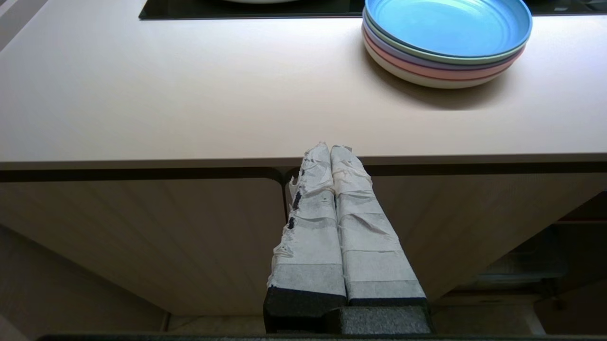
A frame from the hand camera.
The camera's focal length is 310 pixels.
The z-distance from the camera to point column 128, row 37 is 45.1 centimeters.
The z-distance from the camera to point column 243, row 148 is 32.6 centimeters.
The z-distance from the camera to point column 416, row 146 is 32.5 centimeters.
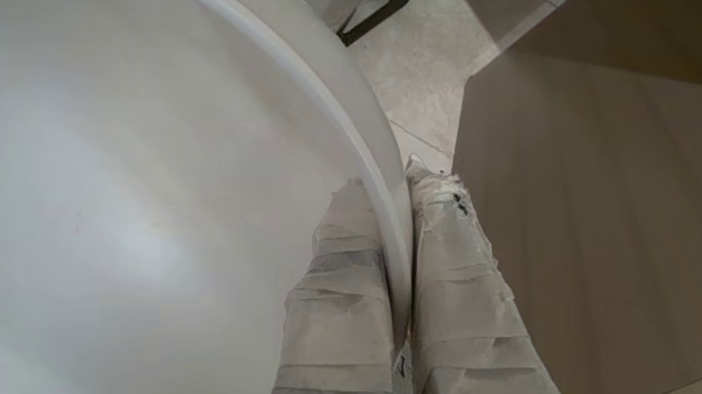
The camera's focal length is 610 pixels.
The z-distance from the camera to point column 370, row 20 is 89.1 centimeters.
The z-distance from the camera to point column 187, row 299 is 20.6 centimeters.
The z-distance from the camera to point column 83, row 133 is 18.7 centimeters.
